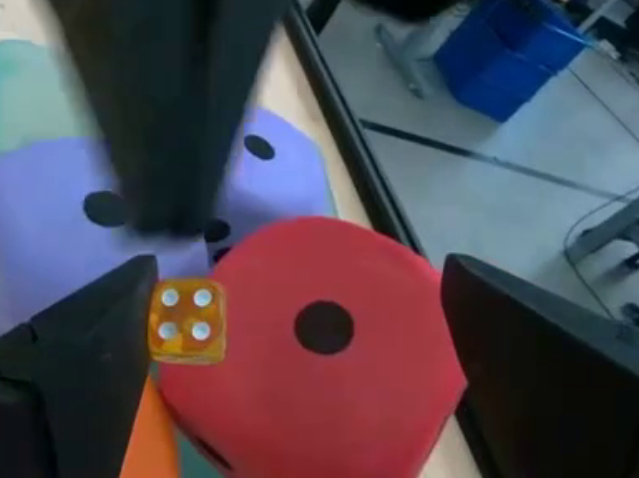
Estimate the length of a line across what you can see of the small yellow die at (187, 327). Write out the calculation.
Actual size ~ 1.6 cm
Opposite edges: (187, 279), (187, 364)
Size in the image = 364 - 279 = 85 px
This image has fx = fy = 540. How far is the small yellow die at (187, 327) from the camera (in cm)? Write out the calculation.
Depth = focal length * actual size / size in the image = 540 * 1.6 / 85 = 10.2 cm
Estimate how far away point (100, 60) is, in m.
0.081
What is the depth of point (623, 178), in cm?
348.8
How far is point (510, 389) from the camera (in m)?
0.083
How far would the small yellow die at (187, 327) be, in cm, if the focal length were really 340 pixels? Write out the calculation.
Depth = focal length * actual size / size in the image = 340 * 1.6 / 85 = 6.4 cm
